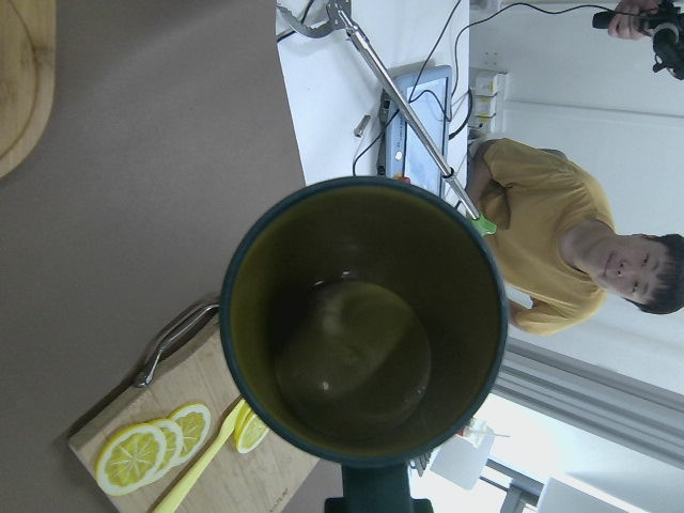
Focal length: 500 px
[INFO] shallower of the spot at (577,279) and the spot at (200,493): the spot at (200,493)
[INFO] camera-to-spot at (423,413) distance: 0.17 m
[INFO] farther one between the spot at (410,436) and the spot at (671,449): the spot at (671,449)
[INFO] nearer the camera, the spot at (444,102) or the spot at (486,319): the spot at (486,319)
